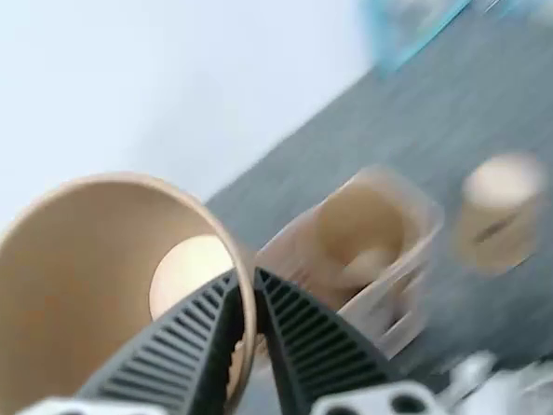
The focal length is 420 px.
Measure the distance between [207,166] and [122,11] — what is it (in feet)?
0.770

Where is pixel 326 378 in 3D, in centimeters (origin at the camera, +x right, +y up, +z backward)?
(1.0, -3.3, -8.3)

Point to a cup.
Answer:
(79, 281)

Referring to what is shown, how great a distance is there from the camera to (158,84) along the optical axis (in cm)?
52.8

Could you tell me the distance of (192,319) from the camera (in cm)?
10.0

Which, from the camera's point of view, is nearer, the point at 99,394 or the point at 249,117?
the point at 99,394

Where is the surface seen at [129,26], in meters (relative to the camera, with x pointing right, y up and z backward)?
(-0.166, 0.204, -0.478)

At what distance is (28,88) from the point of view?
0.450 m

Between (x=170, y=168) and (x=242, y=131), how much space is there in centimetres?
12.1

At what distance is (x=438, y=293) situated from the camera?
42.9 cm

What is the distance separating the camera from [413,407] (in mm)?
76

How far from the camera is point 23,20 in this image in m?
0.417

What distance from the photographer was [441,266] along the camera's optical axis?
443 millimetres

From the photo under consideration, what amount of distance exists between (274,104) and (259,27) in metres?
0.117

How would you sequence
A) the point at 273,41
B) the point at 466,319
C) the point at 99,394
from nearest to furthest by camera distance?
the point at 99,394
the point at 466,319
the point at 273,41

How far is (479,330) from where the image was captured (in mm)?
404

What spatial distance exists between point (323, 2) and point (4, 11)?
1.300 ft

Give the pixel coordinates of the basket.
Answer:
[395,294]

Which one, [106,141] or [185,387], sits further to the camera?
[106,141]
